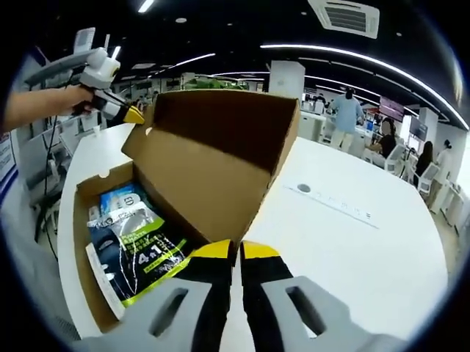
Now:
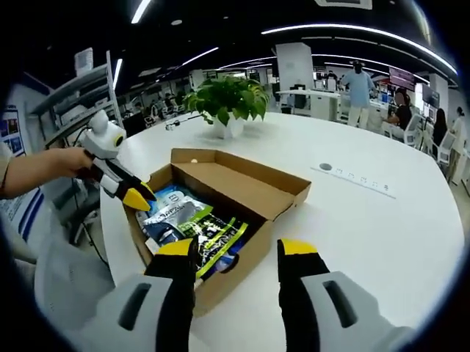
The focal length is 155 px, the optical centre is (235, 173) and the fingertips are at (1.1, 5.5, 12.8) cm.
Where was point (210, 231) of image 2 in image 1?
[154, 251]
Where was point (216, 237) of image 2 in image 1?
[159, 260]
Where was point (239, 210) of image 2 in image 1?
[189, 234]
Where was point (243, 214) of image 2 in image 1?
[193, 240]
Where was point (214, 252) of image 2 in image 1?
[154, 278]
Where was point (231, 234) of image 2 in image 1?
[177, 260]
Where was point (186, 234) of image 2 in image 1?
[128, 247]
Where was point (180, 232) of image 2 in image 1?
[121, 244]
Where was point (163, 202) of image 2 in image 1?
[117, 204]
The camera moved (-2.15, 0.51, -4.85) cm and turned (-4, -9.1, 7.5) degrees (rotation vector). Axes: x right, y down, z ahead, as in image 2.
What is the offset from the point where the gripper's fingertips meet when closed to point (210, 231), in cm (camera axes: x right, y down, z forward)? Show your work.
Match in image 1: (154, 251)
Lens distortion: too large to triangulate
Depth ≈ 21.9 cm
Right of the camera ≈ -3.8 cm
Down from the camera ≈ 8.8 cm
From the fingertips = (right, down, depth) − fingertips = (-3.8, 8.8, 21.9) − (1.1, 5.5, 12.8) = (-4.9, 3.3, 9.1) cm
Would the fingertips close on that exact spot? no
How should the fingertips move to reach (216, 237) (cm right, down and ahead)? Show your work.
Match in image 1: (159, 260)
Lens distortion: too large to triangulate
Depth ≈ 20.9 cm
Right of the camera ≈ -2.8 cm
Down from the camera ≈ 9.2 cm
From the fingertips = (right, down, depth) − fingertips = (-2.8, 9.2, 20.9) − (1.1, 5.5, 12.8) = (-3.9, 3.7, 8.1) cm
Would the fingertips close on that exact spot? no
